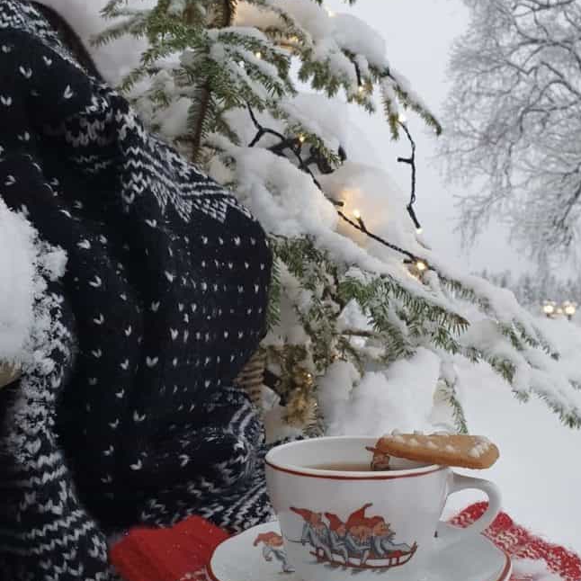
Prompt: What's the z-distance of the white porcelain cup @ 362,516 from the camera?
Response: ~466 mm.

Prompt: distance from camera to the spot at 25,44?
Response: ~490 mm.

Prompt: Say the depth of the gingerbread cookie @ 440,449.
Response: ~477 mm.

